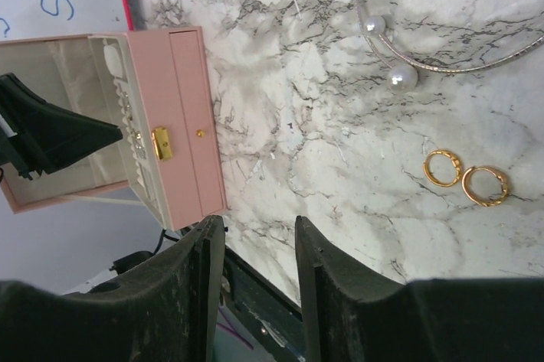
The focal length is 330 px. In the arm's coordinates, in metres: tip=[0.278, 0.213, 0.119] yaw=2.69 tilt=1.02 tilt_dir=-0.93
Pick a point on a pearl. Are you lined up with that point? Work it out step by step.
Pearl: pixel (402, 75)
Going straight down, the gripper lands at: (402, 165)
Gap right in the image ≈ -0.002 m
Gap up in the image ≈ 0.055 m
Image right, in the arm's axes = (cos(yaw), sin(yaw)) = (cos(2.69), sin(2.69)) = (-0.900, 0.436)
Image up, in the arm's axes = (-sin(yaw), cos(yaw)) = (-0.436, -0.900)
Move = gap right × image right + gap up × image up = -0.002 × (-0.900, 0.436) + 0.055 × (-0.436, -0.900) = (-0.022, -0.050) m
Target = tip + move = (0.278, 0.213) + (-0.022, -0.050) = (0.256, 0.163) m
Distance to move = √((-0.022)² + (-0.050)²) = 0.055 m
Lined up (within 0.02 m)? 0.055 ≥ 0.02, so no
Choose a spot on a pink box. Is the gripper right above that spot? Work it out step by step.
Pink box: pixel (158, 102)
Going straight down, the gripper lands at: (402, 165)
Gap right in the image ≈ -0.248 m
Gap up in the image ≈ 0.002 m
Image right, in the arm's axes = (cos(yaw), sin(yaw)) = (cos(2.69), sin(2.69)) = (-0.900, 0.436)
Image up, in the arm's axes = (-sin(yaw), cos(yaw)) = (-0.436, -0.900)
Move = gap right × image right + gap up × image up = -0.248 × (-0.900, 0.436) + 0.002 × (-0.436, -0.900) = (0.222, -0.110) m
Target = tip + move = (0.278, 0.213) + (0.222, -0.110) = (0.500, 0.103) m
Distance to move = √(0.222² + (-0.110)²) = 0.248 m
Lined up (within 0.02 m)? 0.248 ≥ 0.02, so no
